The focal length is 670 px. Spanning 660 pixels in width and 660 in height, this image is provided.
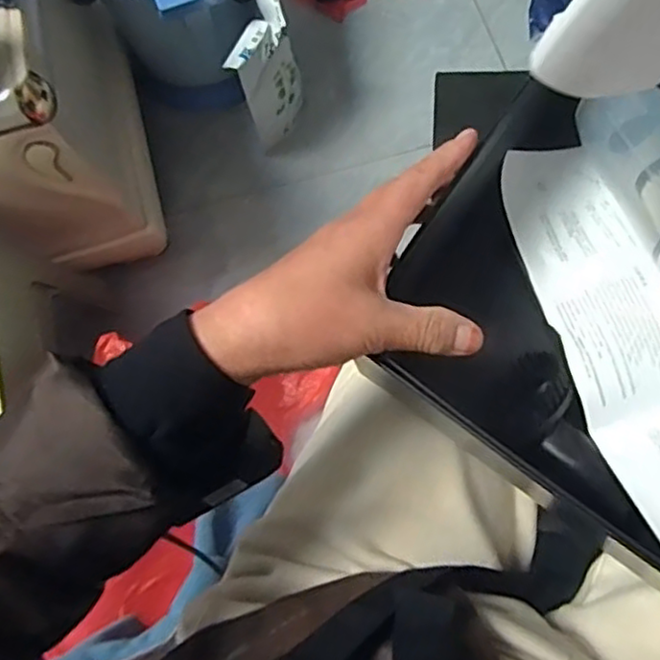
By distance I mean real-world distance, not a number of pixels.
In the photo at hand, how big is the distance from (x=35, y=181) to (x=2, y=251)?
17.2 centimetres

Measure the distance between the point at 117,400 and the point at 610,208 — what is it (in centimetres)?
32.9

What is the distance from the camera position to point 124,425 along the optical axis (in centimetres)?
32.5

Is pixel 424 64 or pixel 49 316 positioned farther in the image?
pixel 424 64

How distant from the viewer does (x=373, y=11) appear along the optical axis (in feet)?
3.451

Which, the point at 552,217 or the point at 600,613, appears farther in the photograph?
the point at 600,613

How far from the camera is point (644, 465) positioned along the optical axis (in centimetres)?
38.9

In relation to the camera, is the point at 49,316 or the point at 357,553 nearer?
the point at 357,553

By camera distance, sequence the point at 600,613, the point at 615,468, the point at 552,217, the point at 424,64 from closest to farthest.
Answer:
the point at 615,468 < the point at 552,217 < the point at 600,613 < the point at 424,64

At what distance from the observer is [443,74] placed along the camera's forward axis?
3.279ft

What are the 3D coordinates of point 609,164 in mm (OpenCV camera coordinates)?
(198, -117, 448)

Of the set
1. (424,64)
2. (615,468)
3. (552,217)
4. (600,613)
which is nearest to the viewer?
(615,468)

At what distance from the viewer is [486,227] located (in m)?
0.448

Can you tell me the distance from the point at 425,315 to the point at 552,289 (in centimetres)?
12.8

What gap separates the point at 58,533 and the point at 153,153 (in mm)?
782

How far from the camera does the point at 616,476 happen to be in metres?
0.387

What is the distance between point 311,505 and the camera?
477 millimetres

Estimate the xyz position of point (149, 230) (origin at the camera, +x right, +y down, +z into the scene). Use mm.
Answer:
(-236, -139, 900)

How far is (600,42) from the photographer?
0.773 feet

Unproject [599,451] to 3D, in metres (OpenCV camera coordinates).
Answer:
(0.155, 0.065, 0.395)

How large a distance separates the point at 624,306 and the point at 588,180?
96 millimetres

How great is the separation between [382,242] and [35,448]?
7.19 inches

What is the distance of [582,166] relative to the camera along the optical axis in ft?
1.475
